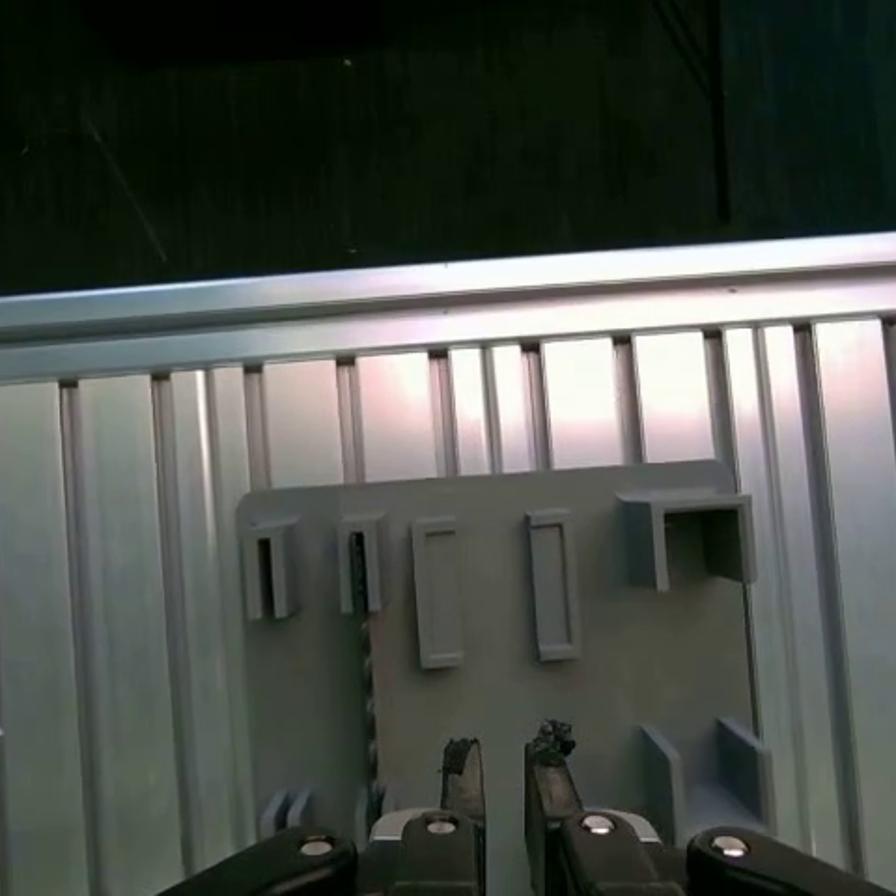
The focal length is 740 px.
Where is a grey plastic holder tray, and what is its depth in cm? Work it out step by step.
Pixel: (574, 596)
Edges: (252, 700), (750, 667)
Apparent span = sqrt((750 - 252)^2 + (700 - 667)^2) = 499 px
Actual span: about 20.6 cm
Distance = focal length * actual span / apparent span = 740 * 20.6 / 499 = 30.5 cm
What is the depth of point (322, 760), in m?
0.302
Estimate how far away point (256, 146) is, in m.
1.148
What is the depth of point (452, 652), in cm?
29.4
